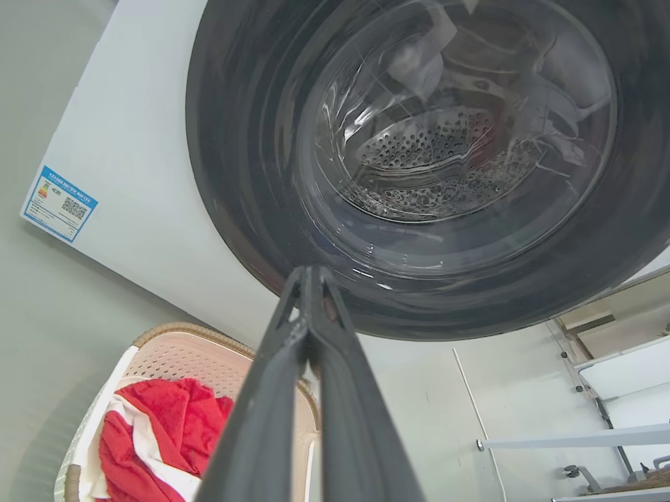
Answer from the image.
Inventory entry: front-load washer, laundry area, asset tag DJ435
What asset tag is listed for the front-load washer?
DJ435
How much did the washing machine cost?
I can't tell what it cost from this photo.
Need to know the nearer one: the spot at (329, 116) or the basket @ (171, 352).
spot at (329, 116)
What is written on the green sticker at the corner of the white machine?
The sticker at that corner is blue and white, not green, and its print is too small for me to read reliably.
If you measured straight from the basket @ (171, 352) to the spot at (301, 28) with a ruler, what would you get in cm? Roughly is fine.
39
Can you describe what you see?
I see my gripper in front of a white washing machine with a dark round door, with a basket holding red and white fabric beside it and a light wall and floor around them.
